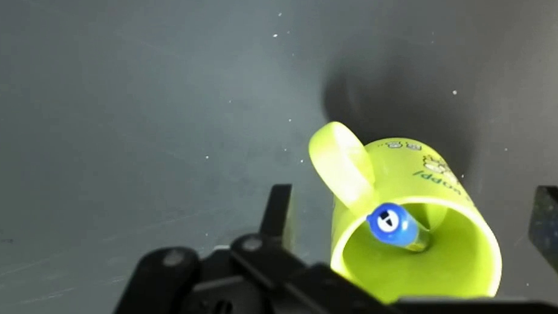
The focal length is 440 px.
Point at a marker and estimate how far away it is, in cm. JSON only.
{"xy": [398, 230], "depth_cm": 19.3}
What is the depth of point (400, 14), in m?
0.27
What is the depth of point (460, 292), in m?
0.25
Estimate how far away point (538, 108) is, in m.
0.29
